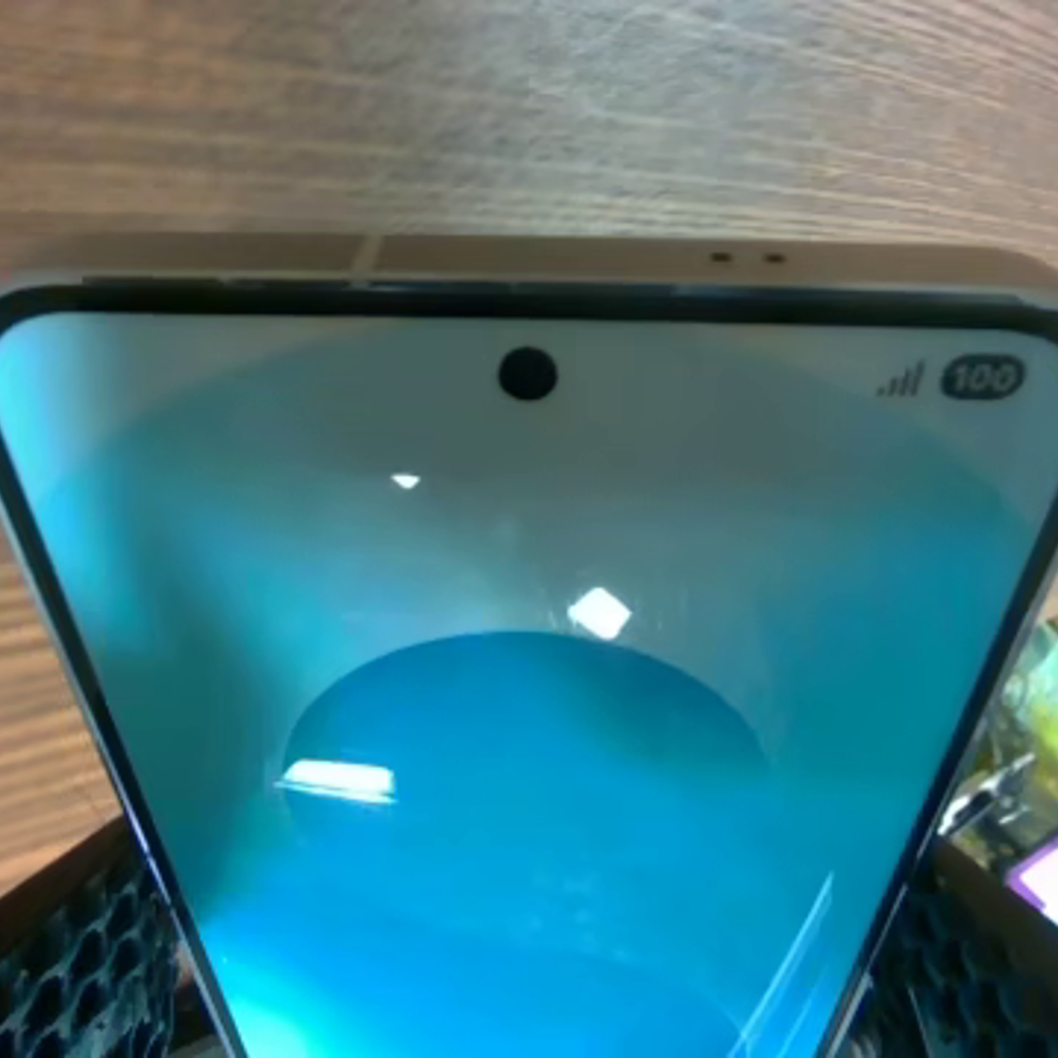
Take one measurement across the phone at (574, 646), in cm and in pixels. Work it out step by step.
Real span ≈ 6.9 cm
Edges: (60, 646), (1012, 646)
Span in pixels = 1012 − 60 = 952 px
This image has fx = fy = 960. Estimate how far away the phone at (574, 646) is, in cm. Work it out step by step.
Depth = focal length × real span / span in pixels = 960 × 6.9 / 952 = 7.0 cm
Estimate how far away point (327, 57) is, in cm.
10.9
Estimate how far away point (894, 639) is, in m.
0.067
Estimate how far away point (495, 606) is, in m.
0.067
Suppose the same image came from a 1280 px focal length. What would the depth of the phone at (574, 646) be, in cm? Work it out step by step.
Depth = focal length × real span / span in pixels = 1280 × 6.9 / 952 = 9.3 cm
